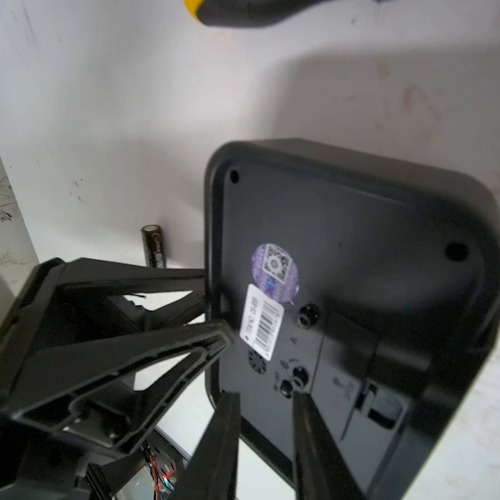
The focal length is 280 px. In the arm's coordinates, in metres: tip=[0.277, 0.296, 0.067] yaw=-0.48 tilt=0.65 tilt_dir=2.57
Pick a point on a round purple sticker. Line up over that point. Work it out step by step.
Round purple sticker: at (275, 270)
Going straight down, the gripper lands at: (300, 361)
Gap right in the image ≈ -0.014 m
Gap up in the image ≈ 0.033 m
Image right, in the arm's axes = (cos(yaw), sin(yaw)) = (cos(-0.48), sin(-0.48)) = (0.887, -0.462)
Image up, in the arm's axes = (-sin(yaw), cos(yaw)) = (0.462, 0.887)
Move = gap right · image right + gap up · image up = -0.014 · (0.887, -0.462) + 0.033 · (0.462, 0.887) = (0.003, 0.036) m
New position = tip + move = (0.277, 0.296) + (0.003, 0.036) = (0.280, 0.332) m
Distance to move = √(0.003² + 0.036²) = 0.036 m
Lined up already (within 0.02 m)? 0.036 ≥ 0.02, so no
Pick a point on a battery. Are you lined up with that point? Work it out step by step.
Battery: at (152, 246)
Going straight down, the gripper lands at: (300, 361)
Gap right in the image ≈ -0.144 m
Gap up in the image ≈ 0.001 m
Image right, in the arm's axes = (cos(yaw), sin(yaw)) = (cos(-0.48), sin(-0.48)) = (0.887, -0.462)
Image up, in the arm's axes = (-sin(yaw), cos(yaw)) = (0.462, 0.887)
Move = gap right · image right + gap up · image up = -0.144 · (0.887, -0.462) + 0.001 · (0.462, 0.887) = (-0.127, 0.067) m
New position = tip + move = (0.277, 0.296) + (-0.127, 0.067) = (0.150, 0.363) m
Distance to move = √((-0.127)² + 0.067²) = 0.144 m
Lined up (within 0.02 m)? 0.144 ≥ 0.02, so no
